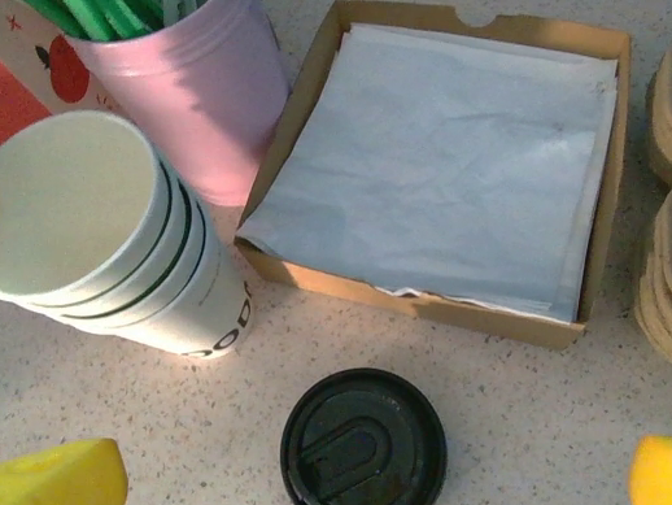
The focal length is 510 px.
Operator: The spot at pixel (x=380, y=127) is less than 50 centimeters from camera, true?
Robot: Yep.
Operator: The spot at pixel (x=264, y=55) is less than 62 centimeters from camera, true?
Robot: Yep.
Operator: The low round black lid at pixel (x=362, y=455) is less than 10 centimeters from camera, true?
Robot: Nope.
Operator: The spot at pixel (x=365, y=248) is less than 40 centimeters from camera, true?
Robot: Yep.
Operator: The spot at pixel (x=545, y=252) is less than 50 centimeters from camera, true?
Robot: Yep.
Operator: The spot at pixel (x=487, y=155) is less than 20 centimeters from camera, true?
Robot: Nope.
